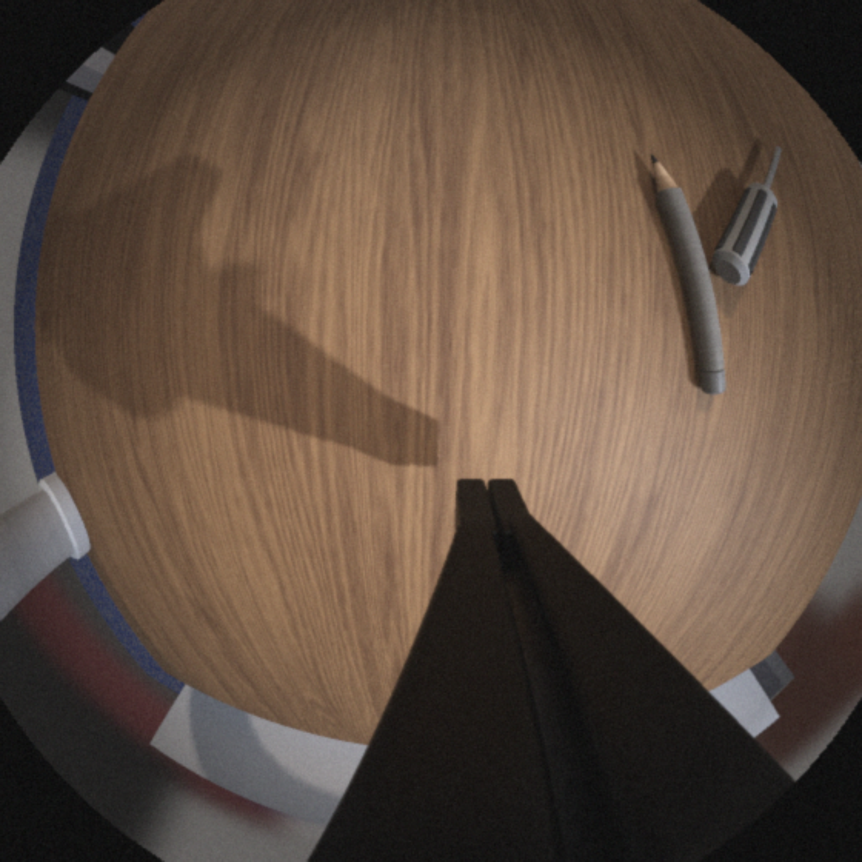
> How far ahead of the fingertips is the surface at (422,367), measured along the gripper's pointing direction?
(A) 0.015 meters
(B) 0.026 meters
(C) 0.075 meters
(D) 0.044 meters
B
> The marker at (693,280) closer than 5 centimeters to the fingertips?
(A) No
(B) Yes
A
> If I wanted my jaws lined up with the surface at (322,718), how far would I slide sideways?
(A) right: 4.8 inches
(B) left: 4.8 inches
B
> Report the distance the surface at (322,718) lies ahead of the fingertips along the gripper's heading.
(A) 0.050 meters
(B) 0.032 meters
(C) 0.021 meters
C
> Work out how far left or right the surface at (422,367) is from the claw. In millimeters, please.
Left: 20 millimeters
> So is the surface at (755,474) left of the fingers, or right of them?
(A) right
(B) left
A
